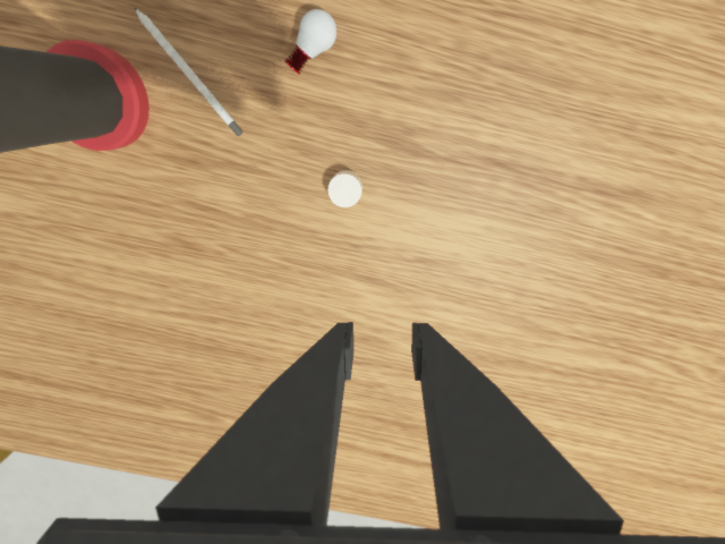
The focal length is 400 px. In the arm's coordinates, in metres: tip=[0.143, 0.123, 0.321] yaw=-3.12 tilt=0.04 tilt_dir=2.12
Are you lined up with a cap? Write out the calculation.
Cap: pixel (344, 188)
Going straight down, the gripper lands at: (377, 196)
Error right in the picture ≈ -0.031 m
Error up in the picture ≈ 0.013 m
Picture right, in the arm's axes = (cos(yaw), sin(yaw)) = (cos(-3.12), sin(-3.12)) = (-1.000, -0.022)
Picture up, in the arm's axes = (-sin(yaw), cos(yaw)) = (0.022, -1.000)
Move = error right × picture right + error up × picture up = -0.031 × (-1.000, -0.022) + 0.013 × (0.022, -1.000) = (0.031, -0.012) m
Goal = tip + move = (0.143, 0.123) + (0.031, -0.012) = (0.174, 0.111) m
Length of the move = √(0.031² + (-0.012)²) = 0.033 m
Lined up (within 0.02 m)? 0.033 ≥ 0.02, so no
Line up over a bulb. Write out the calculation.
Bulb: pixel (313, 37)
Going straight down, the gripper lands at: (377, 196)
Error right in the picture ≈ -0.051 m
Error up in the picture ≈ 0.135 m
Picture right, in the arm's axes = (cos(yaw), sin(yaw)) = (cos(-3.12), sin(-3.12)) = (-1.000, -0.022)
Picture up, in the arm's axes = (-sin(yaw), cos(yaw)) = (0.022, -1.000)
Move = error right × picture right + error up × picture up = -0.051 × (-1.000, -0.022) + 0.135 × (0.022, -1.000) = (0.054, -0.134) m
Goal = tip + move = (0.143, 0.123) + (0.054, -0.134) = (0.197, -0.011) m
Length of the move = √(0.054² + (-0.134)²) = 0.144 m
Lined up before moving (within 0.02 m)? 0.144 ≥ 0.02, so no
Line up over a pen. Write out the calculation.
Pen: pixel (188, 73)
Going straight down, the gripper lands at: (377, 196)
Error right in the picture ≈ -0.166 m
Error up in the picture ≈ 0.114 m
Picture right, in the arm's axes = (cos(yaw), sin(yaw)) = (cos(-3.12), sin(-3.12)) = (-1.000, -0.022)
Picture up, in the arm's axes = (-sin(yaw), cos(yaw)) = (0.022, -1.000)
Move = error right × picture right + error up × picture up = -0.166 × (-1.000, -0.022) + 0.114 × (0.022, -1.000) = (0.169, -0.110) m
Goal = tip + move = (0.143, 0.123) + (0.169, -0.110) = (0.312, 0.013) m
Length of the move = √(0.169² + (-0.110)²) = 0.202 m
Lined up before moving (within 0.02 m)? 0.202 ≥ 0.02, so no
